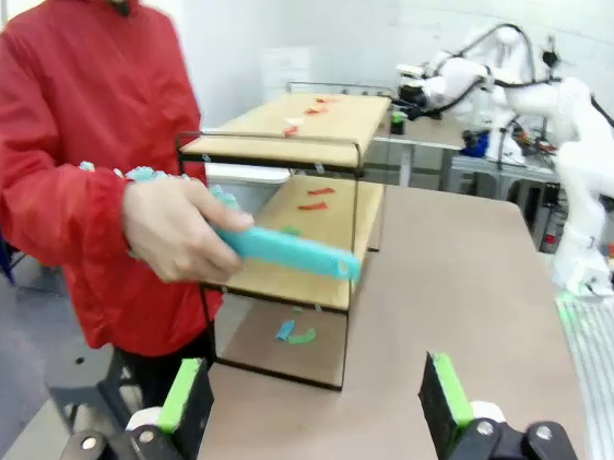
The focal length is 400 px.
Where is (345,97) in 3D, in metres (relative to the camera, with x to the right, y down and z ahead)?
(0.070, -0.238, 0.685)

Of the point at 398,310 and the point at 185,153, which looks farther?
the point at 398,310

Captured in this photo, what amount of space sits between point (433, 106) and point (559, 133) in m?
0.406

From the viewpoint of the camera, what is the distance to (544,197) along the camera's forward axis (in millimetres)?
1895

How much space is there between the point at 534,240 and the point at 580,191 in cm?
138.7

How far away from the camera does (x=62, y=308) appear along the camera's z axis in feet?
6.439

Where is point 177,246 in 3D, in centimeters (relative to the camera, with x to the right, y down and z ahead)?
(-11.2, 1.4, 33.2)

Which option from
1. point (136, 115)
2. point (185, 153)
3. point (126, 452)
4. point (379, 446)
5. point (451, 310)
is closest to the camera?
point (126, 452)

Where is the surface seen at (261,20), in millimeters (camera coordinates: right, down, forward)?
(-355, -1668, 2839)

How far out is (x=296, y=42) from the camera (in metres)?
3.390

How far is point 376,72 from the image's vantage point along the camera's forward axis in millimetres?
3354

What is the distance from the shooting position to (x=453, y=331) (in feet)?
2.137

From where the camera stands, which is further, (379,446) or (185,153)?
(379,446)

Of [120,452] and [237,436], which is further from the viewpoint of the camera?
[237,436]

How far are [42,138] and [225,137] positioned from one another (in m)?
0.264

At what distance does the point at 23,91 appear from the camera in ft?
1.397

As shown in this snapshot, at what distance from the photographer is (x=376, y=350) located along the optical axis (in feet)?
2.032

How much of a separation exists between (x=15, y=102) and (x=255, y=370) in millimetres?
533

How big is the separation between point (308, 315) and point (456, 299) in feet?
0.948

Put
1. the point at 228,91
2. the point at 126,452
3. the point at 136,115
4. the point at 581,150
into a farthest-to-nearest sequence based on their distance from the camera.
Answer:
the point at 228,91
the point at 581,150
the point at 136,115
the point at 126,452

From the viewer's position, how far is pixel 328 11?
3185 millimetres

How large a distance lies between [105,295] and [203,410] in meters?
0.596

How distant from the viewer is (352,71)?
340.3 cm
